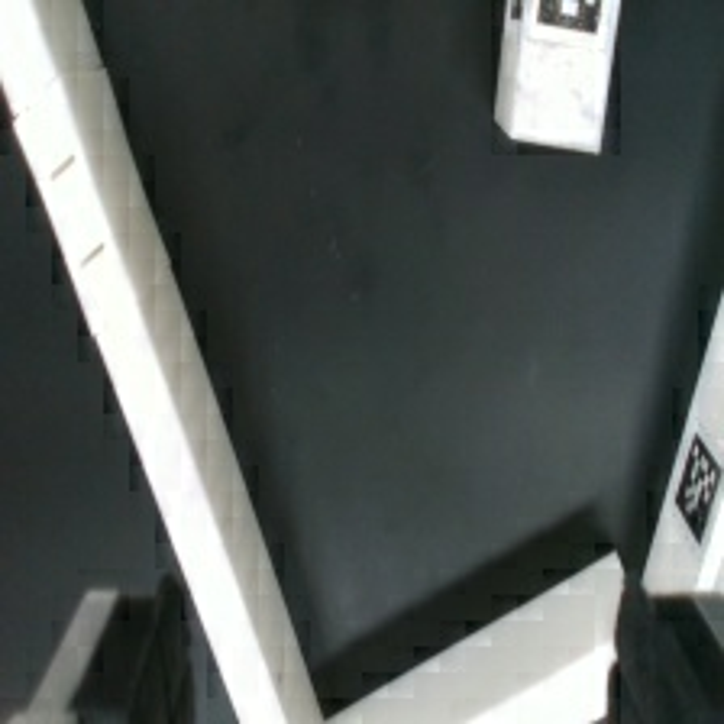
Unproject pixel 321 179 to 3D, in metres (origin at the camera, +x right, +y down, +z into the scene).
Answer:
(-0.019, -0.041, 0.210)

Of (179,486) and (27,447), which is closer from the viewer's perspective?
(179,486)

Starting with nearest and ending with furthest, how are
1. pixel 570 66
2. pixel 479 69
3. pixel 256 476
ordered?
pixel 570 66, pixel 479 69, pixel 256 476

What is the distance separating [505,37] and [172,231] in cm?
14.1

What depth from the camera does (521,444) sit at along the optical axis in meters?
0.228

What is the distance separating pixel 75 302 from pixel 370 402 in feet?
0.435

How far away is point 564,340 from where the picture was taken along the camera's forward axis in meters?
0.218

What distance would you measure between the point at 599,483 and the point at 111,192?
0.215m

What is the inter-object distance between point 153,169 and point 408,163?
105mm

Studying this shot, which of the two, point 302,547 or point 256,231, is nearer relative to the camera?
point 256,231

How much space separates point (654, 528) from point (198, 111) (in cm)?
22.4

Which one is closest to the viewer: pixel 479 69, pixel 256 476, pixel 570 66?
pixel 570 66

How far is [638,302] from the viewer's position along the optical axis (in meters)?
0.213

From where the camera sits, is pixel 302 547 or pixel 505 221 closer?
pixel 505 221

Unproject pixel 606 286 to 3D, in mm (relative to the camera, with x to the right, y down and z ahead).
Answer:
(99, -16, 213)

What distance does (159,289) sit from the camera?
0.209 meters

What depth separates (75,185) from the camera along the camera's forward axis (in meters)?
0.190

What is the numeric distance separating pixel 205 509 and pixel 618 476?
18.0 centimetres

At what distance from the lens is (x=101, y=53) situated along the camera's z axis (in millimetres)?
204

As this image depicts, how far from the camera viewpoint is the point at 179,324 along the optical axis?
0.216 m

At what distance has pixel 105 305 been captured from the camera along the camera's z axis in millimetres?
196

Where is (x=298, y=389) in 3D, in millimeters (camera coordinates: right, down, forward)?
(-31, 8, 229)

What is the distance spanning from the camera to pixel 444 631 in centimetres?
25.0
